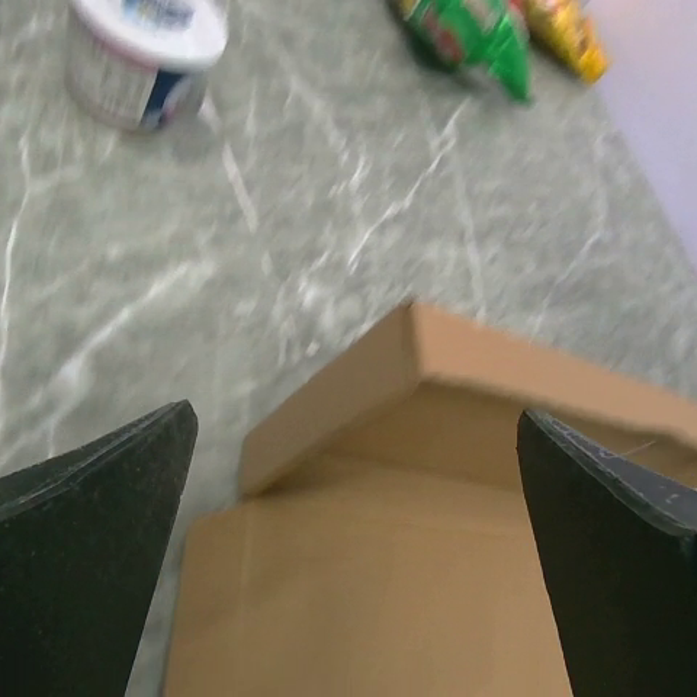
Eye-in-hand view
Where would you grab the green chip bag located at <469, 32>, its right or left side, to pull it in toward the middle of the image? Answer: left
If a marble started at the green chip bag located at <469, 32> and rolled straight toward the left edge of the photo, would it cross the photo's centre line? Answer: yes
